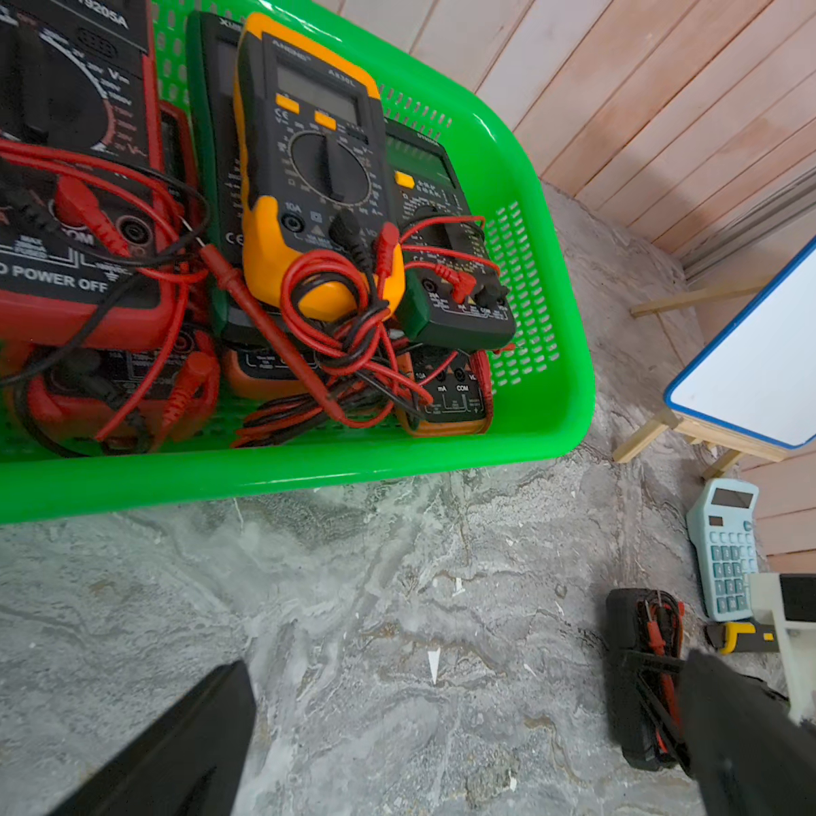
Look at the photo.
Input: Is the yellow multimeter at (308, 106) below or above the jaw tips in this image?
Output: In the image, the yellow multimeter at (308, 106) is above the jaw tips.
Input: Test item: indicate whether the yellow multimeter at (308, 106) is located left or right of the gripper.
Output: The yellow multimeter at (308, 106) lies to the gripper's left.
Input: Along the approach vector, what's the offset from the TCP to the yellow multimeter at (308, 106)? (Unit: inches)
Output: Along the tool axis, the yellow multimeter at (308, 106) sits beyond the tool tip by 7.2 in.
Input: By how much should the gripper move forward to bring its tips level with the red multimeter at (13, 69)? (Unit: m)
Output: Along where the gripper points, the separation between its tips and the red multimeter at (13, 69) is 0.126 m.
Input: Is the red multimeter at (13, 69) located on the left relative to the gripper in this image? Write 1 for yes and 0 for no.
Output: 1
